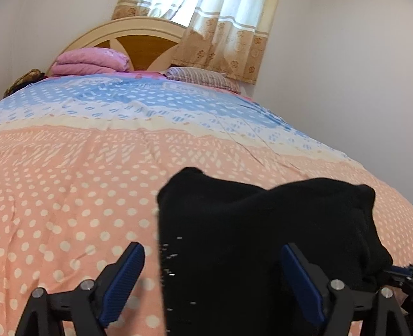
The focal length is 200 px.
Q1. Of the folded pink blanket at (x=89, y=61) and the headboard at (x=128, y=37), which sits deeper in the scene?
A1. Probably the headboard.

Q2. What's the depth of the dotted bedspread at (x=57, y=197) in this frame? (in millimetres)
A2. It's about 180 mm away.

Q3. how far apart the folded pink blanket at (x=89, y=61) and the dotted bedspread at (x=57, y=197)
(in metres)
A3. ~1.368 m

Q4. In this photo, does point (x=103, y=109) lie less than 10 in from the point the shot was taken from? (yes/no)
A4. No

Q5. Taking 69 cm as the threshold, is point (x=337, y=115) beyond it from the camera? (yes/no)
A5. Yes

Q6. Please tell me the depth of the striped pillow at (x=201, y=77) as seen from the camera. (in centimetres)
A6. The depth is 147.7 cm.

